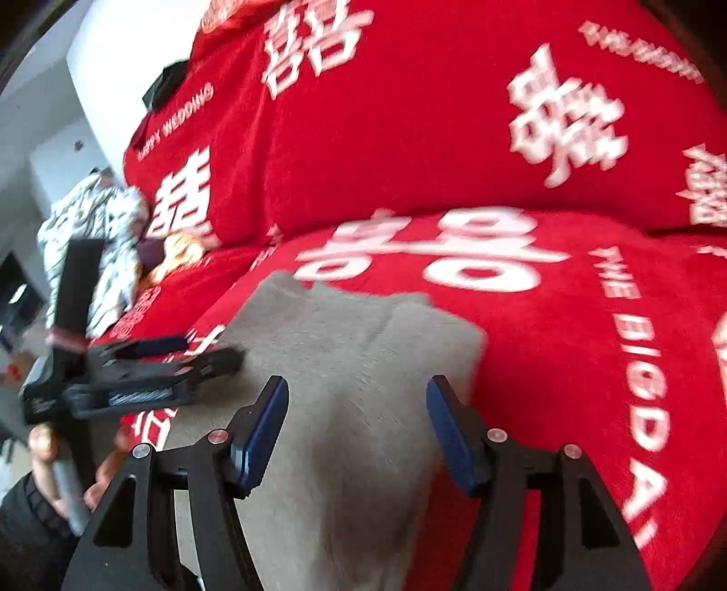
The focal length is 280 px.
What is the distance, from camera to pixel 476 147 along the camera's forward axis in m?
0.321

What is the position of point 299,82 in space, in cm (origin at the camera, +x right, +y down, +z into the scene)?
(-10.2, -40.5, 37.1)

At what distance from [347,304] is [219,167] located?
1.829 feet

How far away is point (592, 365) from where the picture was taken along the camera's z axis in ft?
0.502

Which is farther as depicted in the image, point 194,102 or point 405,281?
point 194,102

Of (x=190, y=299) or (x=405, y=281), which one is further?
(x=190, y=299)

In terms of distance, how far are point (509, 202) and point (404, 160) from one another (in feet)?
0.576

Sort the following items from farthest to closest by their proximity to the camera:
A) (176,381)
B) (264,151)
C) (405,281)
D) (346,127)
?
(264,151) > (346,127) > (405,281) > (176,381)

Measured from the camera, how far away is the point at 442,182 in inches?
15.01

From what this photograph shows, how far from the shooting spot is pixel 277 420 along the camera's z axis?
9.8 cm

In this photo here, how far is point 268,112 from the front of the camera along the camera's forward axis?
42.6 cm

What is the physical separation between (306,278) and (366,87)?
1.043 feet

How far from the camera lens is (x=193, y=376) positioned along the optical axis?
0.436 feet

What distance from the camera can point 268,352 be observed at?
8.63 inches

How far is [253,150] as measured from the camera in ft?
1.571

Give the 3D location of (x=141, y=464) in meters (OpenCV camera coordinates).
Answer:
(-0.062, 0.045, 0.053)

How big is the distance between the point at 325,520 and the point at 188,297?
564mm
